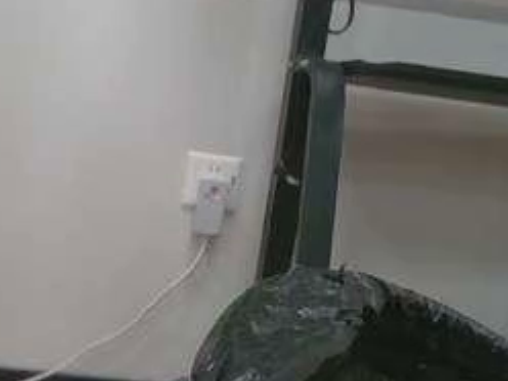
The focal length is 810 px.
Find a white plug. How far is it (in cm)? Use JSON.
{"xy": [212, 191], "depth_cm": 123.2}
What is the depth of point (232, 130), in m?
1.250
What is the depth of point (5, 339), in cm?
128.0
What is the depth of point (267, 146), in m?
1.257
